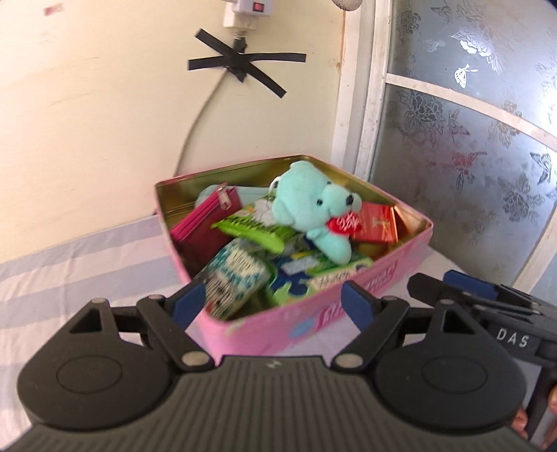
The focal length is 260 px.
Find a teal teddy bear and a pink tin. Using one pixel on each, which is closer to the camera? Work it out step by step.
Teal teddy bear: at (306, 201), depth ≈ 25.6 cm
Pink tin: at (267, 331), depth ≈ 18.7 cm
Depths: 18.7 < 25.6
Closer to the camera: pink tin
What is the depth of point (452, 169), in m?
0.39
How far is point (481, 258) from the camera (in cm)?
37.6
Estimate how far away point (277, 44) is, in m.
0.38
